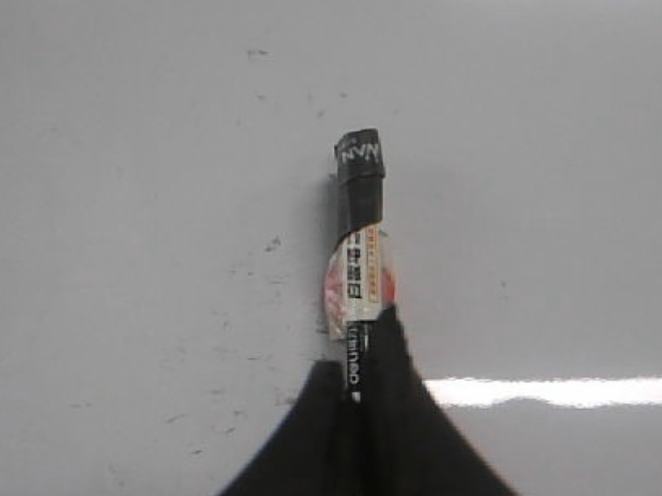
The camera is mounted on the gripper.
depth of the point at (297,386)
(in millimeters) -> The point at (297,386) sits about 335 millimeters away.
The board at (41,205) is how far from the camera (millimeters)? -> 353 millimeters from the camera.
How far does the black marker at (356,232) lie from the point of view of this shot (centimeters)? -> Around 32.3 centimeters.
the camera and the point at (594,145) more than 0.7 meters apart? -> no
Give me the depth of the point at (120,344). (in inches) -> Around 13.4 inches.
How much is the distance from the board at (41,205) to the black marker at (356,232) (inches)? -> About 5.5 inches apart.
